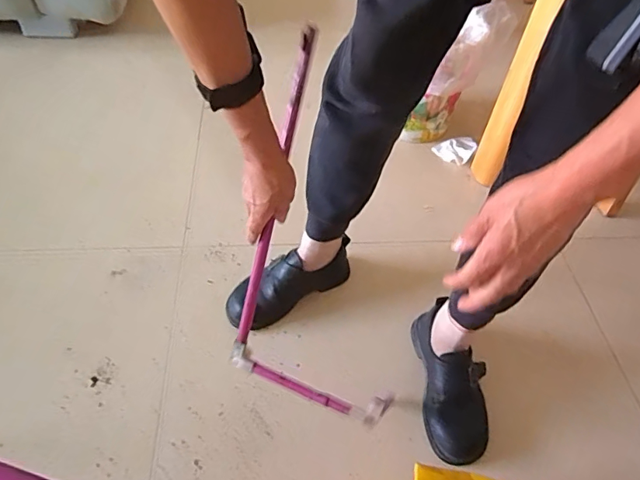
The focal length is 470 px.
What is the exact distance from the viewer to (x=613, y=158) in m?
0.340

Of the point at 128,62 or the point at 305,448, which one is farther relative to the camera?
the point at 128,62

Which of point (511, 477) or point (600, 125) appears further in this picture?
point (511, 477)

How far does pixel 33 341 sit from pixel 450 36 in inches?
32.92

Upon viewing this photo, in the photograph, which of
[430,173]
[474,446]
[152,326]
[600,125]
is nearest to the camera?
[600,125]

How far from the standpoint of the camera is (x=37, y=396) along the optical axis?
770 millimetres

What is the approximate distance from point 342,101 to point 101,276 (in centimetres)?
61.5

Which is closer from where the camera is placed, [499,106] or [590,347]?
[590,347]

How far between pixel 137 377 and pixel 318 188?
449mm

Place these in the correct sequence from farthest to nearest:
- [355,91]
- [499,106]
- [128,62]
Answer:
[128,62]
[499,106]
[355,91]

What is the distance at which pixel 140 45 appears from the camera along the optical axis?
1640 millimetres

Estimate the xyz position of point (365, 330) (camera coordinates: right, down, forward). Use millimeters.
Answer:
(84, 167, 871)

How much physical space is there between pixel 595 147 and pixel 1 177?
1.655m

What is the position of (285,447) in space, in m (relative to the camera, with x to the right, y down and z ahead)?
(-0.055, 0.328, 0.746)

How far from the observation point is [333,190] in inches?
29.44

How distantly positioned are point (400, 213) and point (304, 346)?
566mm

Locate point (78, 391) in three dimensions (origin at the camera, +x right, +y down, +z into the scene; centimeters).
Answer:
(-40.2, 25.3, 78.7)

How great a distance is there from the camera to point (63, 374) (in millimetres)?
801

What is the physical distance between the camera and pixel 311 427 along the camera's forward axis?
2.500 feet

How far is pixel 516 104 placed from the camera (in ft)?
3.363

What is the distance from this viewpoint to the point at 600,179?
356 mm

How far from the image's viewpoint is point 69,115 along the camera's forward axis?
157.2cm

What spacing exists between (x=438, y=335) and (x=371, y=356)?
5.20 inches
